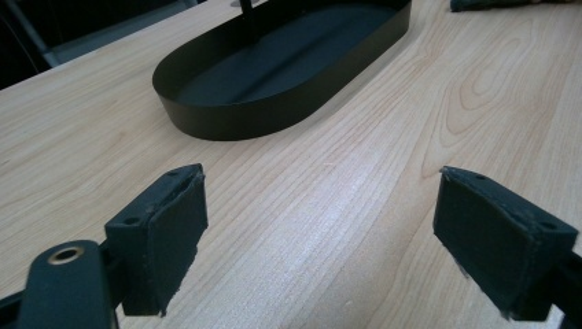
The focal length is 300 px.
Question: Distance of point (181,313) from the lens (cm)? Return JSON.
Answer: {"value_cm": 13.4}

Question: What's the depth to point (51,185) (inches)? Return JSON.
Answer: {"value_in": 8.4}

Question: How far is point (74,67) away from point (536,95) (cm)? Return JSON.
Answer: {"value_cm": 48.1}

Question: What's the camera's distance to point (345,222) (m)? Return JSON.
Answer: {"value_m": 0.156}

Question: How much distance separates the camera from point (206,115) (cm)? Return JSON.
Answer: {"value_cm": 20.9}

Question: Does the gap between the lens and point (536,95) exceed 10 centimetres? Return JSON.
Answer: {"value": true}

